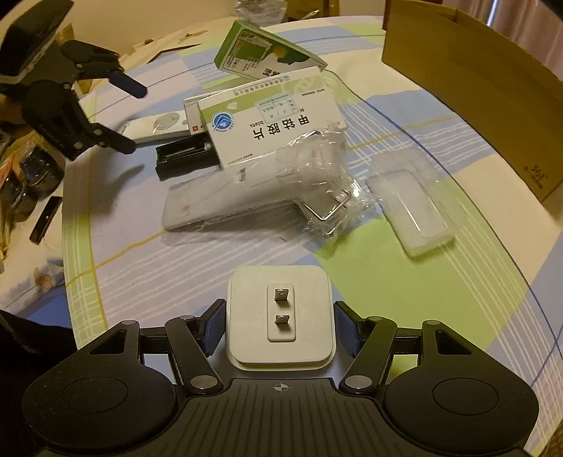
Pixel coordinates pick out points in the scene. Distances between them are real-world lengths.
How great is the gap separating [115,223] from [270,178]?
15.5 cm

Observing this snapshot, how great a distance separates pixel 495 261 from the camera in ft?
0.606

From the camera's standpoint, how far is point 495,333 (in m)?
0.156

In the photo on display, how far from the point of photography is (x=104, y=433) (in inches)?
1.28

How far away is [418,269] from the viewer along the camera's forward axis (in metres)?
0.186

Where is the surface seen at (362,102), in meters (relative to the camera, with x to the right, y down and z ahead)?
(0.101, -0.175, 0.283)

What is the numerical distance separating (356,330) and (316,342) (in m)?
0.027

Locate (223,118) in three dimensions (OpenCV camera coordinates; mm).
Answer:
(-49, -105, 202)

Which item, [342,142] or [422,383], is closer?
[422,383]

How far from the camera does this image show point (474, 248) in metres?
0.192

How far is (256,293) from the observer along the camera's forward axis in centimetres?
12.7

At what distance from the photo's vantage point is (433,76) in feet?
0.901

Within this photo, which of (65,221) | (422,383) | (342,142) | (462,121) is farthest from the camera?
(462,121)

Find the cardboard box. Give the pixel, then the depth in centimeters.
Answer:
[475, 88], 22.5 centimeters

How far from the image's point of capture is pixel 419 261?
0.189 meters

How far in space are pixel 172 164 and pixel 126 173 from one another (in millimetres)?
65

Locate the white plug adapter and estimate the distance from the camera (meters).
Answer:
(280, 316), 0.118 meters

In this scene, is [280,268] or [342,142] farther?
[342,142]

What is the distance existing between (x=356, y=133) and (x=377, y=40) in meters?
0.346
